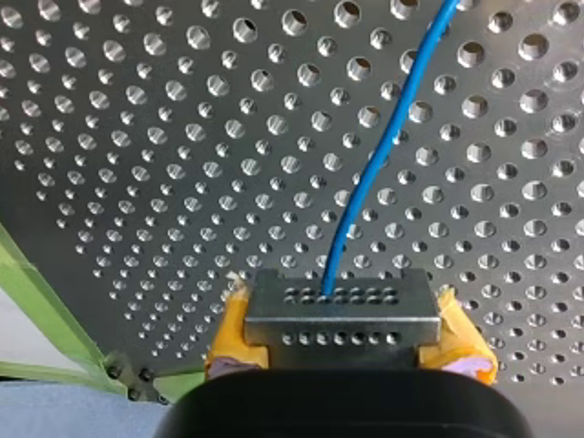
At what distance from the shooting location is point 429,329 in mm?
108

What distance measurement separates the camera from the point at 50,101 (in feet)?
0.864

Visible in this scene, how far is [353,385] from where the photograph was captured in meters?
0.080

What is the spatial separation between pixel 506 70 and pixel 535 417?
22.4 centimetres

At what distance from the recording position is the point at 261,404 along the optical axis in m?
0.078

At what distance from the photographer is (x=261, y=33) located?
0.208 m

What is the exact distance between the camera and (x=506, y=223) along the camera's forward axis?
0.231 m

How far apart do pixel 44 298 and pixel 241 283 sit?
0.162 meters

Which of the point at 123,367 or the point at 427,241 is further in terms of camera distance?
the point at 123,367

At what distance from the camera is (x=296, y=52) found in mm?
209

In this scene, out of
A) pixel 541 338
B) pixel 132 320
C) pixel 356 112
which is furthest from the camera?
pixel 132 320

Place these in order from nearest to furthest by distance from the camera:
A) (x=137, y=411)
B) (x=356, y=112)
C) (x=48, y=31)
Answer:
(x=356, y=112) < (x=48, y=31) < (x=137, y=411)

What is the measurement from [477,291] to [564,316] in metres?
0.043

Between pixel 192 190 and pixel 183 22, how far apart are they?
8.5 cm

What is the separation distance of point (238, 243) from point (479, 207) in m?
0.125

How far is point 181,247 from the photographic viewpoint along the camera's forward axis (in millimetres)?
307

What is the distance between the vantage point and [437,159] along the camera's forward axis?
0.221 m

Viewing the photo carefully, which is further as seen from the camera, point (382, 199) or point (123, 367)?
point (123, 367)

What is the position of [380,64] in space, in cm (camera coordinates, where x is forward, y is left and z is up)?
(20.2, -3.3, 5.7)

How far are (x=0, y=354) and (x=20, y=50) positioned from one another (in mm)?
326

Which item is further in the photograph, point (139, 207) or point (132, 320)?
point (132, 320)

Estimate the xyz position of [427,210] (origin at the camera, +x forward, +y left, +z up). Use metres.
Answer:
(0.239, -0.060, 0.004)

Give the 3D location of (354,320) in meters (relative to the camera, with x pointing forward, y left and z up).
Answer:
(0.109, -0.013, -0.020)
